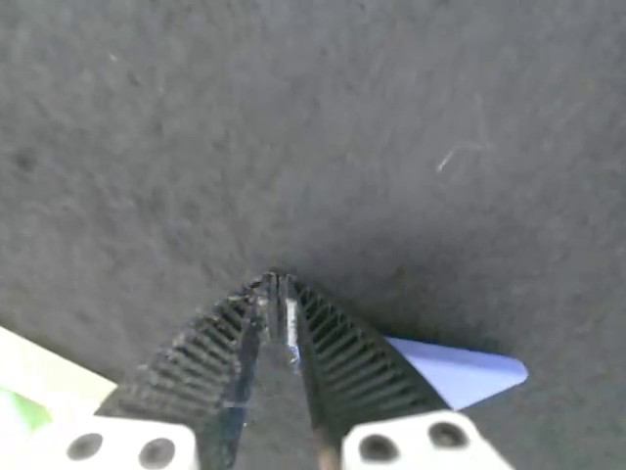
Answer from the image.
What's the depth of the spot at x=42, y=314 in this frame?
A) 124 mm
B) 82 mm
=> A) 124 mm
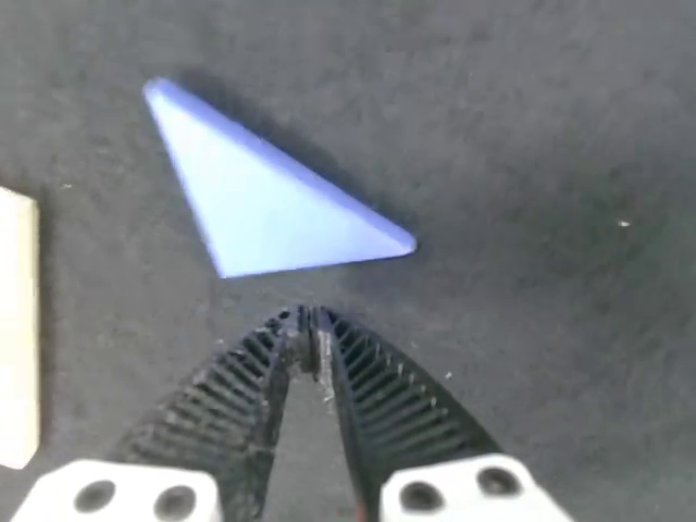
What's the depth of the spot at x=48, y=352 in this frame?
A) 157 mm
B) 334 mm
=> A) 157 mm
